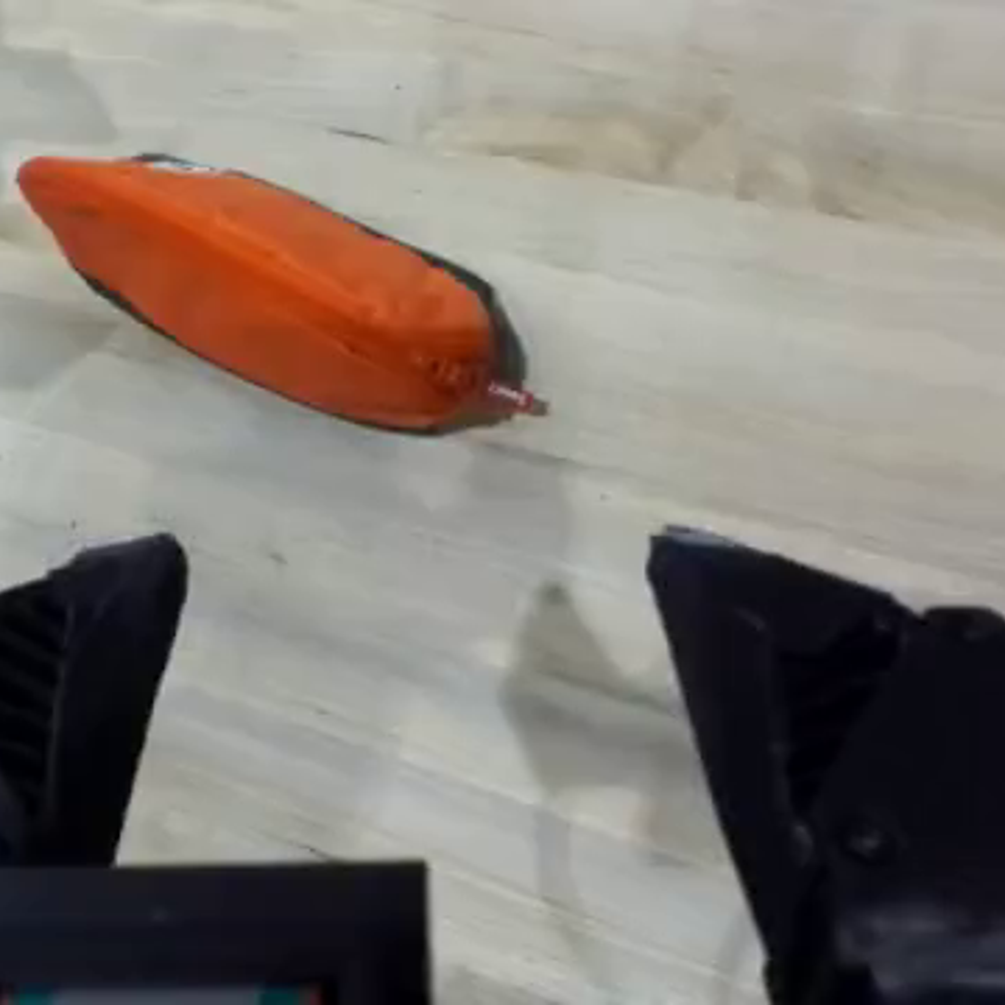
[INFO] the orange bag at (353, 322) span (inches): 10.0
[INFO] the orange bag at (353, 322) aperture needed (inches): 3.1
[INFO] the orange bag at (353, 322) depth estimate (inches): 15.7
